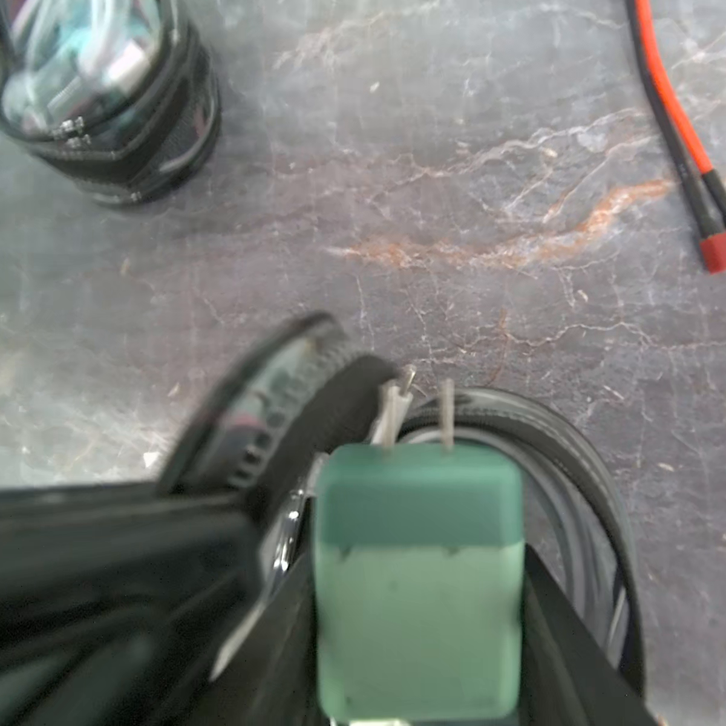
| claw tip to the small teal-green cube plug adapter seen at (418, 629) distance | 0.8 inches |
